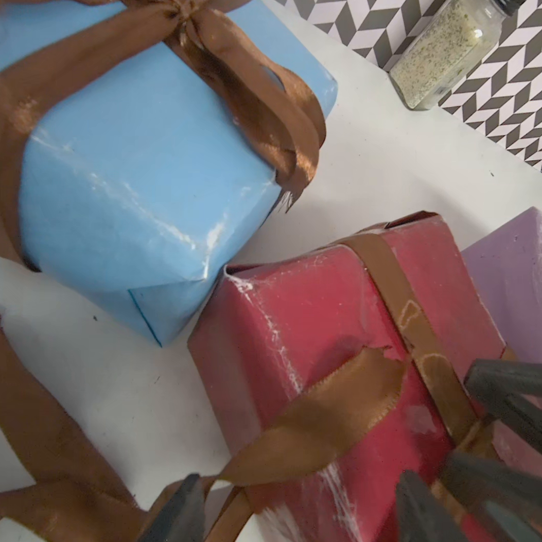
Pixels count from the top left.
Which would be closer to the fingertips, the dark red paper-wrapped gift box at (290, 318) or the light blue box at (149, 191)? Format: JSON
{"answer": "dark red paper-wrapped gift box"}
